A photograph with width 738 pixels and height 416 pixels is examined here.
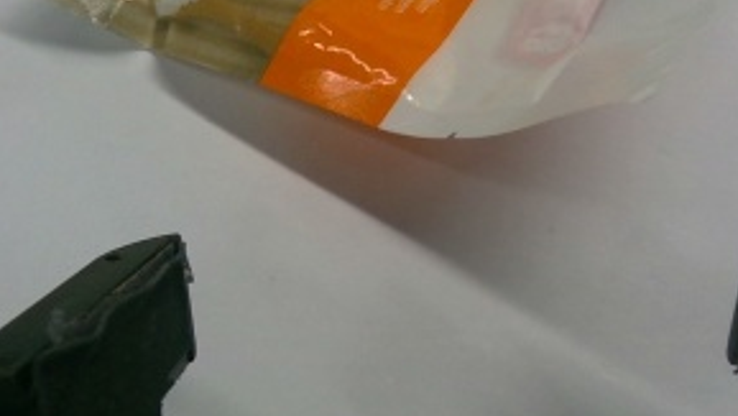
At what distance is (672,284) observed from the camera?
0.441 feet

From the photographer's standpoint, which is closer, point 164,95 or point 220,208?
point 220,208

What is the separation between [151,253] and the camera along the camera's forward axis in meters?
0.084

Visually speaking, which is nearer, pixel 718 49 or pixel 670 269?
pixel 670 269

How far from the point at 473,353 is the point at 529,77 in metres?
0.064

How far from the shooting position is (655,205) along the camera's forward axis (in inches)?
5.75

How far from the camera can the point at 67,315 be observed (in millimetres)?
68

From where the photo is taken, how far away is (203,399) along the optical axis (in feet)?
0.419

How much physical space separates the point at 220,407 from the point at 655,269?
0.365ft

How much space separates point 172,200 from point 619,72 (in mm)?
116

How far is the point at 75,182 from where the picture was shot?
0.160 metres

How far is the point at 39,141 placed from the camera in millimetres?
167

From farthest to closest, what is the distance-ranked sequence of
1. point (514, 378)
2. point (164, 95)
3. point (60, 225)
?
point (164, 95)
point (60, 225)
point (514, 378)

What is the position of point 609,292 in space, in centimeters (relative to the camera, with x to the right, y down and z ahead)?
(6.0, 2.1, 13.5)

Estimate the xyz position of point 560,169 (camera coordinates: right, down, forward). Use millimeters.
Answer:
(54, -11, 153)

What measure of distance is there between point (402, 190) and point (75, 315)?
0.097 metres

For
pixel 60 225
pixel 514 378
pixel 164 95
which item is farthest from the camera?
pixel 164 95

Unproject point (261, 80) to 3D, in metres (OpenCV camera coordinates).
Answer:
(-0.027, -0.032, 0.143)

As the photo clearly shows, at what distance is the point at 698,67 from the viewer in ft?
0.555

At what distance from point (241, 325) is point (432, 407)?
50 millimetres

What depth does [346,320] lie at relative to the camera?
0.443ft

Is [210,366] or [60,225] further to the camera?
[60,225]
